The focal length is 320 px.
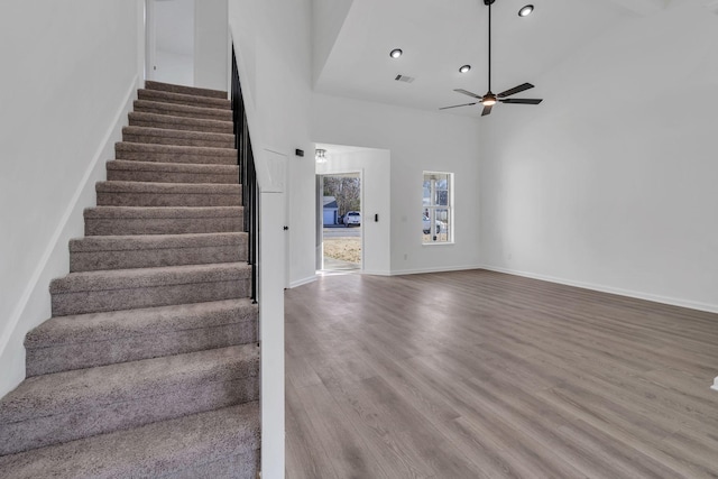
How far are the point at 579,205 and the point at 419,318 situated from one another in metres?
3.93

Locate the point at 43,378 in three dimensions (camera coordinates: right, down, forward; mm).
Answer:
(-1444, 636, 1475)

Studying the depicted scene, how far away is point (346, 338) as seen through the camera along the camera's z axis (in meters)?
3.24

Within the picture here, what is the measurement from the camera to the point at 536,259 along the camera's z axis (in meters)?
6.50

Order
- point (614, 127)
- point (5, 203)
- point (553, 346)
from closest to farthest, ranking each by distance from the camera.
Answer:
point (5, 203) → point (553, 346) → point (614, 127)

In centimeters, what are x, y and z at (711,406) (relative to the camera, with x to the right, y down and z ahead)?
(223, 106, 204)

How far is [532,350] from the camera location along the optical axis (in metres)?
2.92

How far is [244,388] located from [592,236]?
6.05 m

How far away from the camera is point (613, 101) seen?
5.18 metres

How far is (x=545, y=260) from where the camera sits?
20.7 ft

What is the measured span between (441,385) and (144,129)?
347 centimetres

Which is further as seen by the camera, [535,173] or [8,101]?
[535,173]

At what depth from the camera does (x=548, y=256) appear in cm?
627

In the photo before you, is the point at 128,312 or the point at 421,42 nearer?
the point at 128,312

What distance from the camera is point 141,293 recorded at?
1.90m

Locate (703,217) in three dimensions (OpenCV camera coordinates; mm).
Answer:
(4534, -295, 4238)

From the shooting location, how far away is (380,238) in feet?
22.8

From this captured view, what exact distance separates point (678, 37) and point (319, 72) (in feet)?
17.4

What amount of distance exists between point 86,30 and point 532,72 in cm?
676

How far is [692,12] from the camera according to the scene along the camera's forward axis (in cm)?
429

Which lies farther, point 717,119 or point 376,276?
point 376,276

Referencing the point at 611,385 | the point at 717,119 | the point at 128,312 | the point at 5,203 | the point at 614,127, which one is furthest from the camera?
the point at 614,127

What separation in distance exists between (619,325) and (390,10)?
4.98 m
